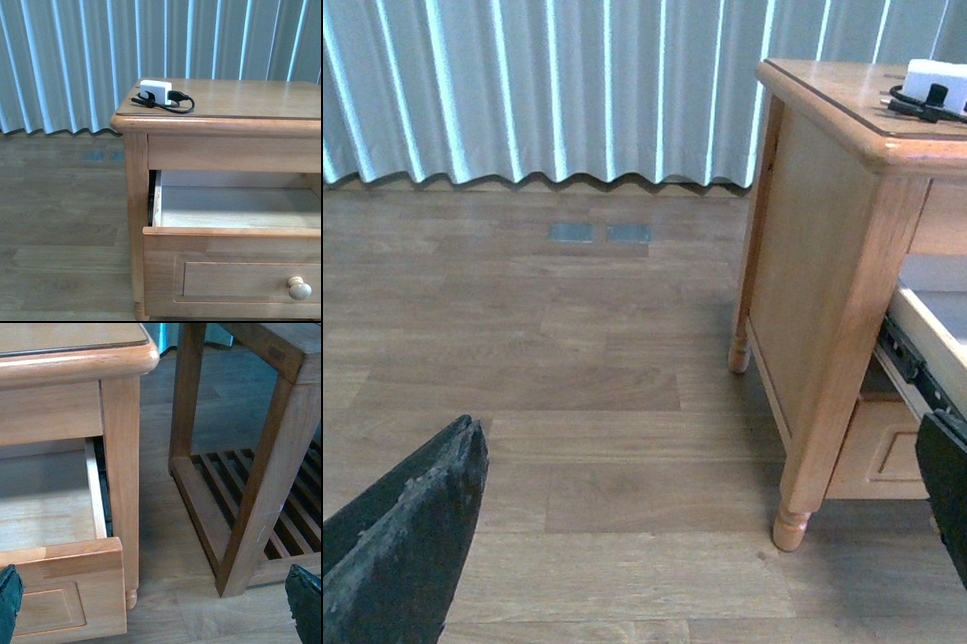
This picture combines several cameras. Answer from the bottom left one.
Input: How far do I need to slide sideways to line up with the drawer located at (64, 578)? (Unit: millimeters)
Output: About 52 mm left, I think.
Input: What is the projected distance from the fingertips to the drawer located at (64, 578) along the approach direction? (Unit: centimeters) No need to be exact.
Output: About 11 cm, forward only.
